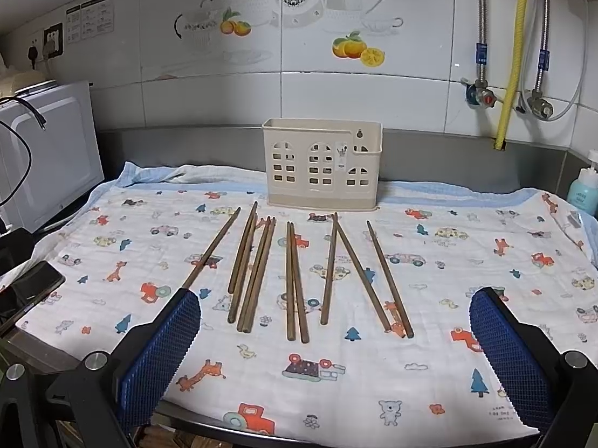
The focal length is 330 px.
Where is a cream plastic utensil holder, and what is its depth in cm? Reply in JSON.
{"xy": [322, 163], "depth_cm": 54.1}
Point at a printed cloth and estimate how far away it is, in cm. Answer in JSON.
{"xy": [364, 387], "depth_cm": 26.9}
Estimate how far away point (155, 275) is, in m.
0.40
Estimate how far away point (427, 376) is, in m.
0.28
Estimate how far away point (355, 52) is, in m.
0.59
